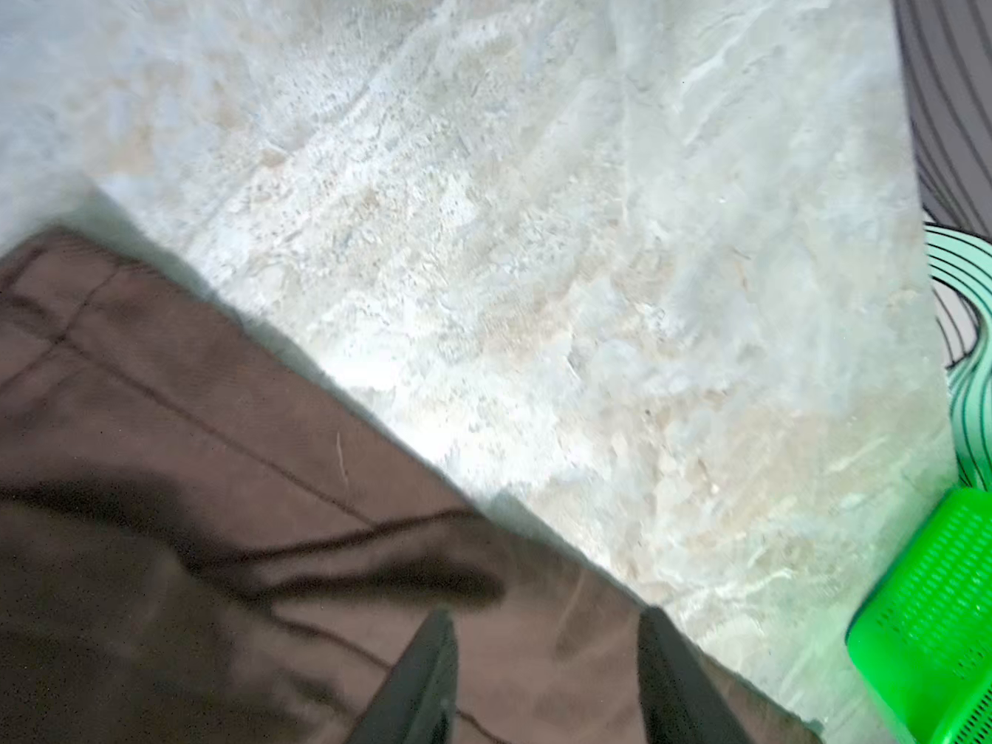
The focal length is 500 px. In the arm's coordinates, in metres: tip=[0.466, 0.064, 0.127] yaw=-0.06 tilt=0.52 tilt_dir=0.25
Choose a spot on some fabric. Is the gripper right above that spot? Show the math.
Fabric: at (154, 561)
Where the gripper would land: (400, 407)
Gap right in the picture ≈ -0.078 m
Gap up in the picture ≈ -0.028 m
Picture right, in the arm's axes = (cos(yaw), sin(yaw)) = (cos(-0.06), sin(-0.06)) = (0.998, -0.060)
Picture up, in the arm's axes = (-sin(yaw), cos(yaw)) = (0.060, 0.998)
Move = gap right × picture right + gap up × picture up = -0.078 × (0.998, -0.060) + (-0.028) × (0.060, 0.998) = (-0.080, -0.023) m
Target = tip + move = (0.466, 0.064) + (-0.080, -0.023) = (0.386, 0.041) m
Distance to move = √((-0.080)² + (-0.023)²) = 0.083 m
Lined up (within 0.02 m)? 0.083 ≥ 0.02, so no
